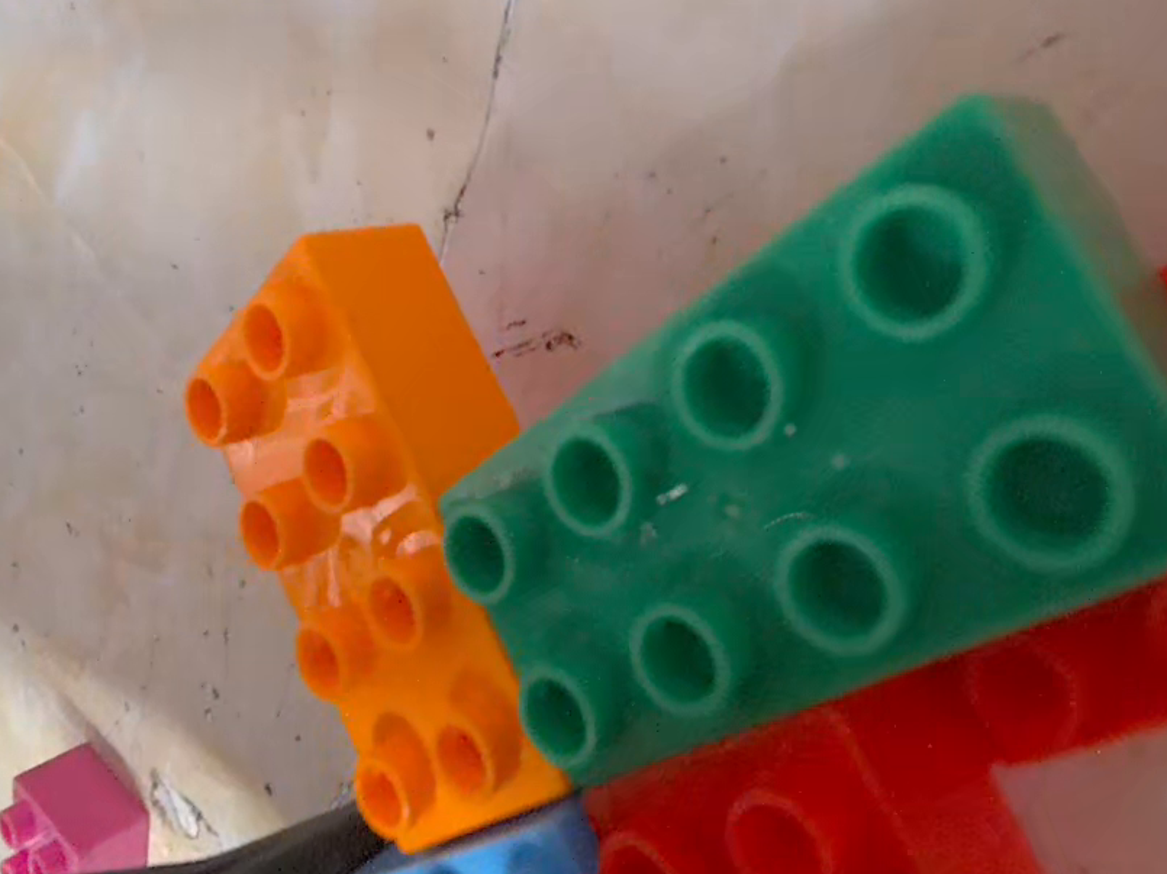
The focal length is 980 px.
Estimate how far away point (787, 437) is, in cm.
7.4
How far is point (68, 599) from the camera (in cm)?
24.8
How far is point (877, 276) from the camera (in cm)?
6.7
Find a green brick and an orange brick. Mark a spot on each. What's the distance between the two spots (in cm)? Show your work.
Green brick: pixel (929, 435), depth ≈ 6.8 cm
Orange brick: pixel (350, 405), depth ≈ 10.8 cm
Offset in the image plane ≈ 4.8 cm
Depth offset = 10.8 - 6.8 = 4.0 cm
Distance = √(offset in the image plane² + depth offset²) = √(4.8² + 4.0²) = 6.2 cm
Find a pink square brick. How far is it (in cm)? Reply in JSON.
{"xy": [79, 826], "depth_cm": 23.7}
